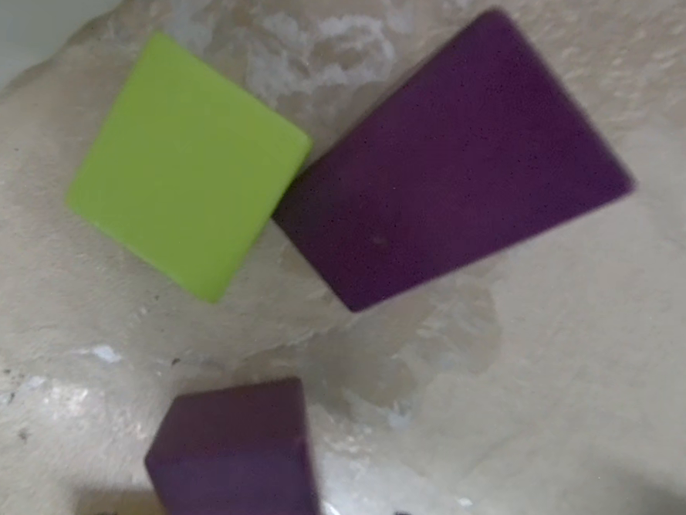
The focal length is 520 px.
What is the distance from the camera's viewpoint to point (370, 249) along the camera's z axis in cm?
9.9

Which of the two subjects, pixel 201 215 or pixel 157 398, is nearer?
pixel 201 215

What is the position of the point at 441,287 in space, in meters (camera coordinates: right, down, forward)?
(0.019, 0.006, 0.115)

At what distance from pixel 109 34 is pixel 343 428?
0.094m

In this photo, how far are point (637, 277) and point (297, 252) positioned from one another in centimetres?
7.1

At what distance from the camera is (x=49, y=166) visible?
102 mm

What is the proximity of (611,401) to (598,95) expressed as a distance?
6.0 cm

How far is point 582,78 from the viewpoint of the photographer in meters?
0.112

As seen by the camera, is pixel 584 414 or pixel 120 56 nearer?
pixel 120 56

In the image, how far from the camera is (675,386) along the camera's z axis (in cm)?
12.4

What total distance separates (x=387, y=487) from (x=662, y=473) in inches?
2.31

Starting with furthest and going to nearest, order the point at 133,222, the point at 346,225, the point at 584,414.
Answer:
the point at 584,414
the point at 346,225
the point at 133,222

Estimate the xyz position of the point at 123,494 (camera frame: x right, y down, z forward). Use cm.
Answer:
(-5.2, 5.2, 11.5)

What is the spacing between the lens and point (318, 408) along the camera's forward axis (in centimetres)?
11.7

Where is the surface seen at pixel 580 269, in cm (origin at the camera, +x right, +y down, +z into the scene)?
(4.8, 0.2, 11.8)

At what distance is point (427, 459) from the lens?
121 mm

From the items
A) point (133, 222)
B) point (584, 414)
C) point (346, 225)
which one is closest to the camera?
point (133, 222)

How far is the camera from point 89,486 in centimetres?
11.4

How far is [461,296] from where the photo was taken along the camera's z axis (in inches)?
4.57

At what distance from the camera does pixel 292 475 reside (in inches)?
3.66

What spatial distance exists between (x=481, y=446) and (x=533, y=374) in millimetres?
19

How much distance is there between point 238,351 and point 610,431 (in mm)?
82
